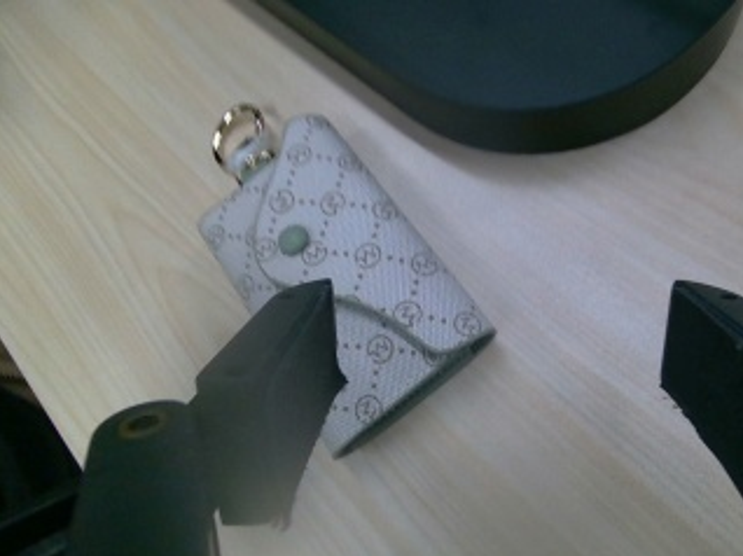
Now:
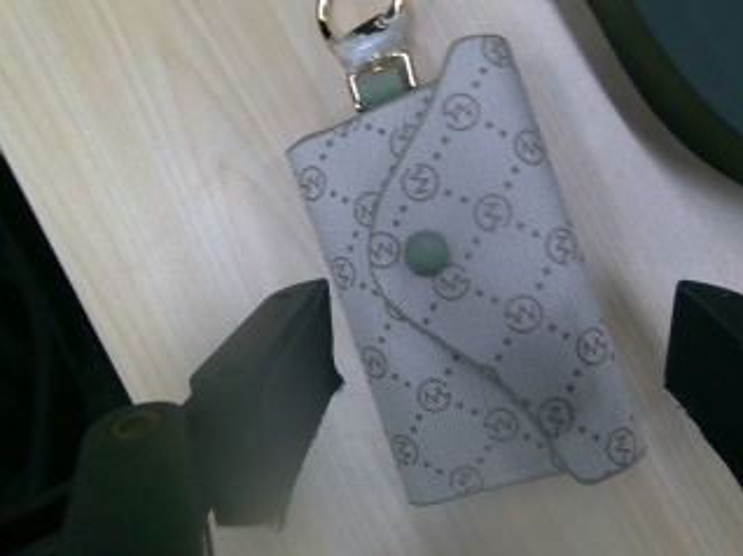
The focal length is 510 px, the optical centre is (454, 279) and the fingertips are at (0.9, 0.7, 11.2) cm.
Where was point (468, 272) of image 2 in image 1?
[324, 242]
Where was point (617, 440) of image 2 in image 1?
[462, 320]
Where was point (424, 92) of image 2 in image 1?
[276, 156]
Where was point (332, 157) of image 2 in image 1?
[227, 215]
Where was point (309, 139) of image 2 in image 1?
[211, 211]
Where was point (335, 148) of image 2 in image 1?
[228, 210]
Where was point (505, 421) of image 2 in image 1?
[382, 344]
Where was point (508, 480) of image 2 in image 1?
[400, 395]
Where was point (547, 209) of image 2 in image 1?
[369, 190]
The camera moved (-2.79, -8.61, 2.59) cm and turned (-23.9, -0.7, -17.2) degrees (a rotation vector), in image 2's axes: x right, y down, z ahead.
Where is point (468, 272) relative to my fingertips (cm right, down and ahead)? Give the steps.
Match in image 1: (324, 242)
Lens distortion: small
Without the rotation = (324, 242) rotated by (23.9, 0.7, 17.2) degrees = (366, -33)
Parallax in y = -33 − 272 = -305 px
Pixels from centre = -33 − 279 = -312 px
Depth = (focal length × move down − pixels from centre × move ahead) ÷ parallax = (510 × (-8.61) − (-312) × 2.59) ÷ (-305) = (-4391.1 − (-808.08)) ÷ (-305) = -3583.02 ÷ (-305) = 11.7 cm
Right of the camera = (x − centre x) × depth ÷ focal length = (468 − 454) × 11.7 ÷ 510 = 0.3 cm
Down from the camera = (y − centre y) × depth ÷ focal length = (272 − 279) × 11.7 ÷ 510 = -0.2 cm
Offset = (right, down, depth) − fingertips = (0.3, -0.2, 11.7) − (0.9, 0.7, 11.2) = (-0.6, -0.9, 0.5) cm
Between the fingers? maybe
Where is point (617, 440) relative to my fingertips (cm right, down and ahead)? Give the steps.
Match in image 1: (462, 320)
Lens distortion: small
Without the rotation = (462, 320) rotated by (23.9, 0.7, 17.2) degrees = (489, 105)
Parallax in y = 105 − 440 = -335 px
Pixels from centre = 105 − 279 = -174 px
Depth = (focal length × move down − pixels from centre × move ahead) ÷ parallax = (510 × (-8.61) − (-174) × 2.59) ÷ (-335) = (-4391.1 − (-450.66)) ÷ (-335) = -3940.44 ÷ (-335) = 11.8 cm
Right of the camera = (x − centre x) × depth ÷ focal length = (617 − 454) × 11.8 ÷ 510 = 3.8 cm
Down from the camera = (y − centre y) × depth ÷ focal length = (440 − 279) × 11.8 ÷ 510 = 3.7 cm
Offset = (right, down, depth) − fingertips = (3.8, 3.7, 11.8) − (0.9, 0.7, 11.2) = (2.9, 3.0, 0.6) cm
Between the fingers? no
